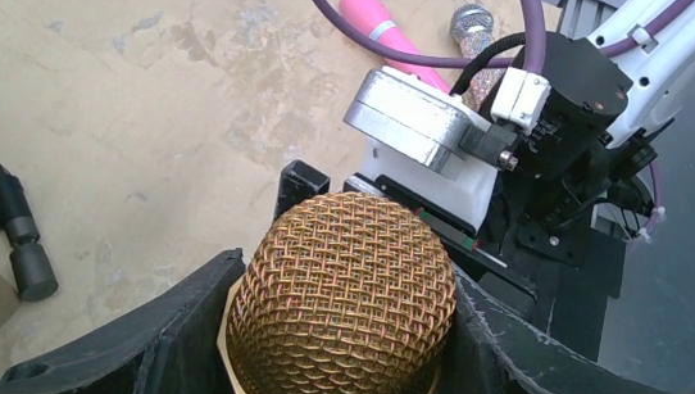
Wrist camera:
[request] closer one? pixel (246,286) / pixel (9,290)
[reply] pixel (246,286)
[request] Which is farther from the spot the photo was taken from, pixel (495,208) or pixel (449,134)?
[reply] pixel (495,208)
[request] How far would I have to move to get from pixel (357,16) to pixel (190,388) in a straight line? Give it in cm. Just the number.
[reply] 57.5
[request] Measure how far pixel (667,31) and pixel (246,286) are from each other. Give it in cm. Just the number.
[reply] 29.5
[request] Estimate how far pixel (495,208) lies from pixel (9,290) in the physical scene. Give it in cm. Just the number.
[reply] 38.1
